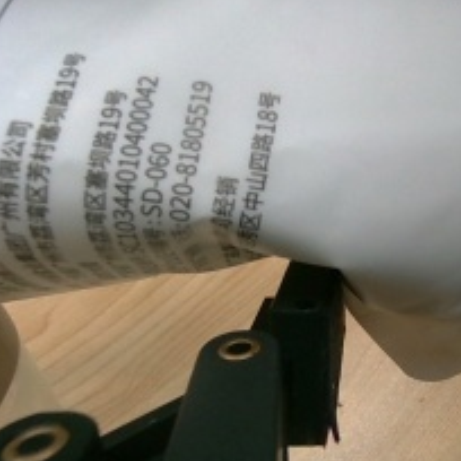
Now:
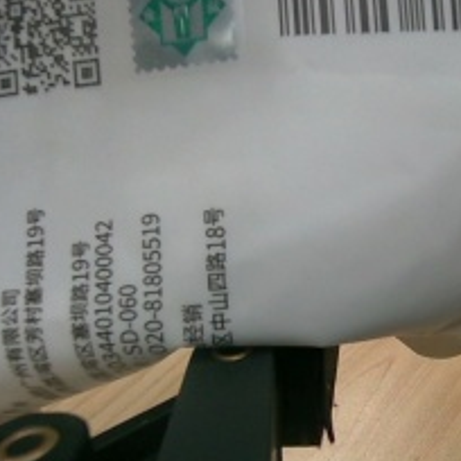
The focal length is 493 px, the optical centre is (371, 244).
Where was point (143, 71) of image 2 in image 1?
out of view
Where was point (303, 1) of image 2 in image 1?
out of view
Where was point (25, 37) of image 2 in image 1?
out of view
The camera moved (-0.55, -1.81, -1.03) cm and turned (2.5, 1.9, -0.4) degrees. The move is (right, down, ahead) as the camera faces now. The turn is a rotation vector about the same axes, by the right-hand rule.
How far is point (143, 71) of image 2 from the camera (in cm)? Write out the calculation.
Match in image 1: out of view, so can't triangulate
Estimated depth ≈ 6.0 cm
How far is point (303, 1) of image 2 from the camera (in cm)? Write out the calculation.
Match in image 1: out of view, so can't triangulate
Estimated depth ≈ 5.9 cm
